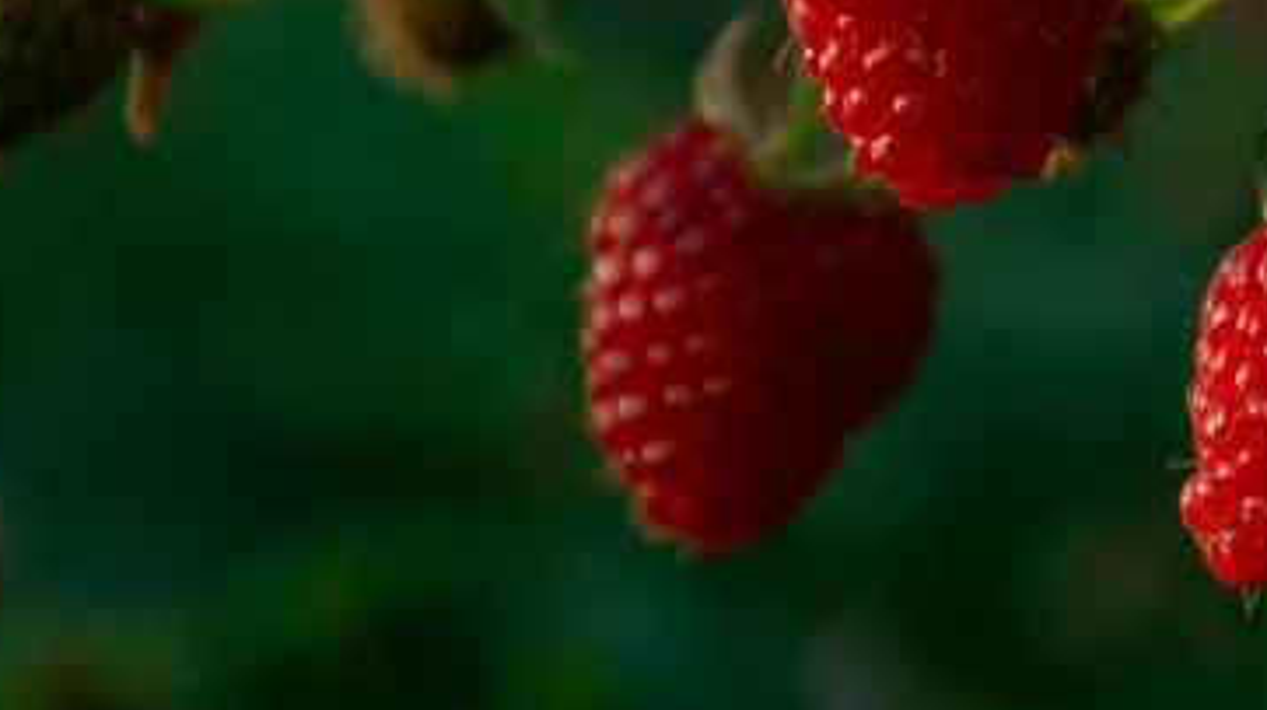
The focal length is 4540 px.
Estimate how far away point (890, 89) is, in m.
0.219
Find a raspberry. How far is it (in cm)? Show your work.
Location: (740, 334)
Endpoints: (715, 550), (743, 148)
Apparent size = √((743 - 715)² + (550 - 148)²) = 403 px
Physical size ≈ 2.3 cm
Depth = focal length × physical size / apparent size = 4540 × 2.3 / 403 = 25.9 cm
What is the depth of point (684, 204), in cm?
26.2
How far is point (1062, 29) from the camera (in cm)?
21.8
